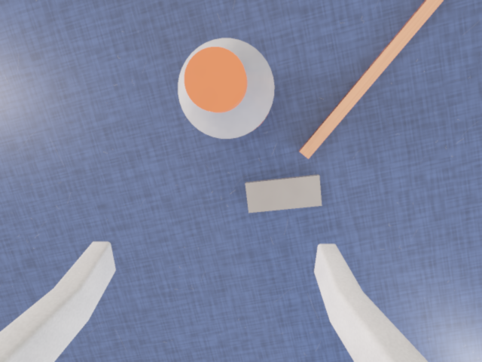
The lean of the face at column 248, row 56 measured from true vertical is 30 degrees.
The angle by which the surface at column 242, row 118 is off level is 60 degrees.
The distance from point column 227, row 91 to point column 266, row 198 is 16.7 centimetres.
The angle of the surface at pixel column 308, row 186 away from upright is 90 degrees.
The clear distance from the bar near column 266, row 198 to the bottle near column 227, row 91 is 4.7 centimetres.
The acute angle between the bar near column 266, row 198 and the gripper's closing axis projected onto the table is 8 degrees.
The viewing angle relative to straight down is 11 degrees.
